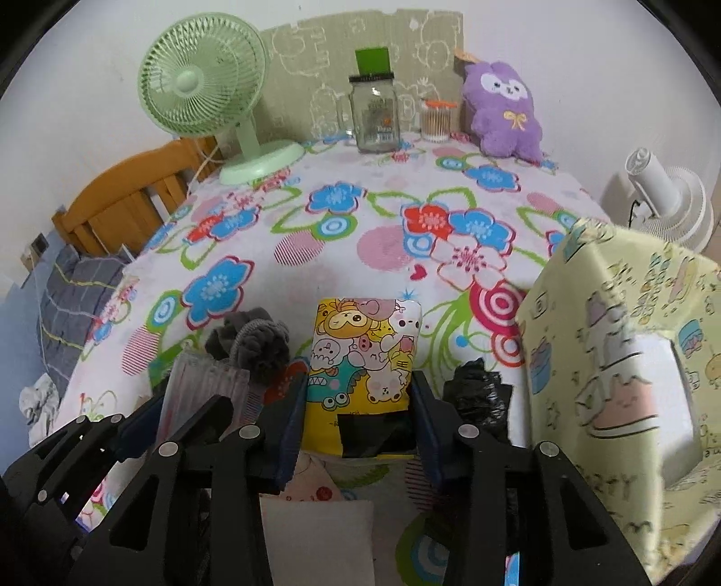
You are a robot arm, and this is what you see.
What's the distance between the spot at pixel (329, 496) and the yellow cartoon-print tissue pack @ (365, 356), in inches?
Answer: 3 inches
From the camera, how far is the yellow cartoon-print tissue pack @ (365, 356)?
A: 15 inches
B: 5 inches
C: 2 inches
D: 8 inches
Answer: B: 5 inches
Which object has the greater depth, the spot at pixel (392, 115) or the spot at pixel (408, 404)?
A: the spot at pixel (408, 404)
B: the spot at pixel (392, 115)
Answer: B: the spot at pixel (392, 115)
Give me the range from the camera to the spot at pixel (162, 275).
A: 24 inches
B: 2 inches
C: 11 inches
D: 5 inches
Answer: C: 11 inches
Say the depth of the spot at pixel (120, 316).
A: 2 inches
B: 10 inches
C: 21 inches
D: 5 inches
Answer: B: 10 inches
